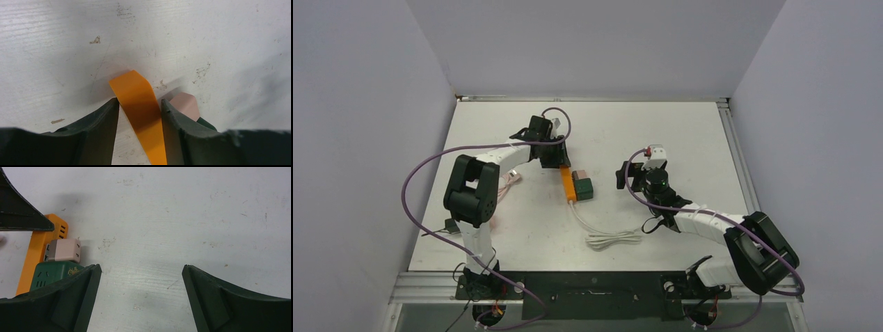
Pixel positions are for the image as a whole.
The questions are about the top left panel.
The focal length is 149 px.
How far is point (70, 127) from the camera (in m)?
0.077
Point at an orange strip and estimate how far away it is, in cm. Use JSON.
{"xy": [138, 100], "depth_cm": 12.9}
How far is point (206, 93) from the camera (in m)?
0.236
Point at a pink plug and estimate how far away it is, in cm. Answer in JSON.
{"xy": [185, 103], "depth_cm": 17.1}
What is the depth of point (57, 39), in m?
0.129
